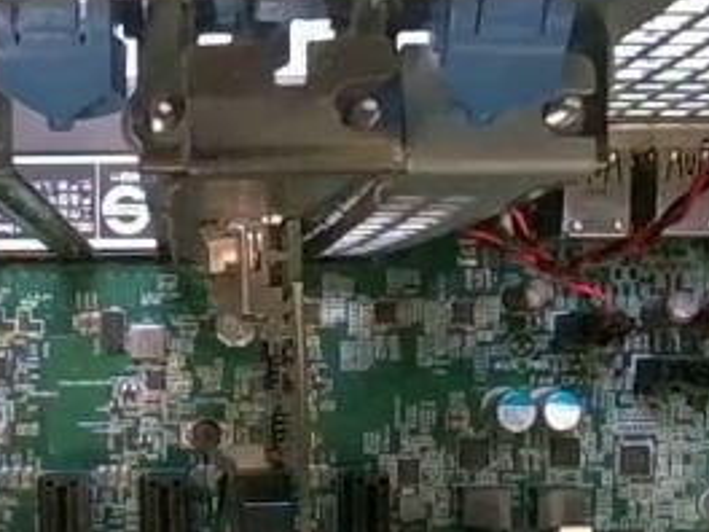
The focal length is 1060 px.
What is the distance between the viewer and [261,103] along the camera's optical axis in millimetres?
108

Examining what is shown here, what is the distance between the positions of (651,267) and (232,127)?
0.464ft

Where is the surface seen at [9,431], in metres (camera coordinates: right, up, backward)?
(-0.070, -0.033, -0.207)

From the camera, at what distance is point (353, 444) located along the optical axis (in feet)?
0.72

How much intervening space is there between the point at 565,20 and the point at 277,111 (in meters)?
0.03

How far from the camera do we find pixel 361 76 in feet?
0.36

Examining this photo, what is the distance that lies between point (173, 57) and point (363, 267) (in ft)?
0.39

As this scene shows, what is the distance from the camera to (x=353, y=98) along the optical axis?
0.360ft

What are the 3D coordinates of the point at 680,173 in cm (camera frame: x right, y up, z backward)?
(6.1, 1.7, -21.6)

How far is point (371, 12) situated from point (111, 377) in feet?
0.41

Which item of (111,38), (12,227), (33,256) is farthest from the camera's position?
(33,256)

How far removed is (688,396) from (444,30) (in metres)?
0.15

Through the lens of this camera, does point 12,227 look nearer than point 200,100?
No

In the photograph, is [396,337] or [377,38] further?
[396,337]

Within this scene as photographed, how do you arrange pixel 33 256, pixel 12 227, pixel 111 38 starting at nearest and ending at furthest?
1. pixel 111 38
2. pixel 12 227
3. pixel 33 256

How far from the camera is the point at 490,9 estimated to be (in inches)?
3.84

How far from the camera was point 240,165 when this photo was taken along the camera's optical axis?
0.11m

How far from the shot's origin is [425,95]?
11.0 centimetres

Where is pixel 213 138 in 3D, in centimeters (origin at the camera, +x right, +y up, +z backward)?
(-1.4, 1.3, -10.7)

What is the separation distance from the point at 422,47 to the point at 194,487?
127mm

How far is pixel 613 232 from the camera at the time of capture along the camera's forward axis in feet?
0.70

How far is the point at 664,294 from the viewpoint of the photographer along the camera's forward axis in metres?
0.23

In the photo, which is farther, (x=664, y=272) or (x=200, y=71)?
(x=664, y=272)
